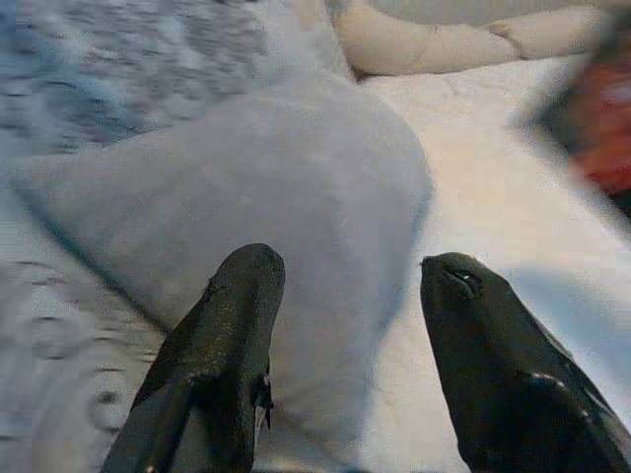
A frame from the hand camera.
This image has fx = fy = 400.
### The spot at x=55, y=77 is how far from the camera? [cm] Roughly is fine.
26 centimeters

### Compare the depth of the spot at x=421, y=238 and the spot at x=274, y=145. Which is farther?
the spot at x=421, y=238

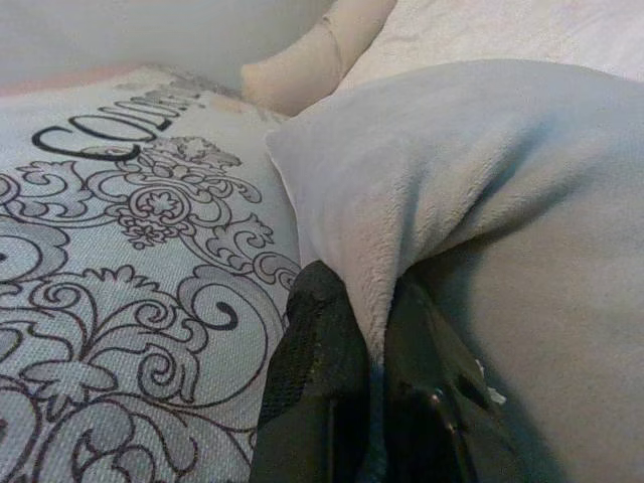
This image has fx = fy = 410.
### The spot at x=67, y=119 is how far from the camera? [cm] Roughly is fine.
29 centimeters

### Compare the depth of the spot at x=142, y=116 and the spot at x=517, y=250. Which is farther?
the spot at x=142, y=116

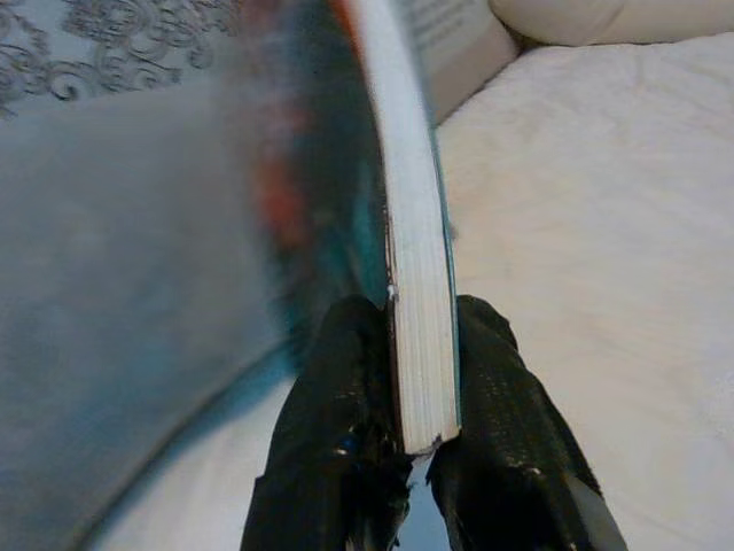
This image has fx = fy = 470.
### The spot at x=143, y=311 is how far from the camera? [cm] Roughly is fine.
29 centimeters

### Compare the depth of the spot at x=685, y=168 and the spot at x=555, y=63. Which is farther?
the spot at x=555, y=63

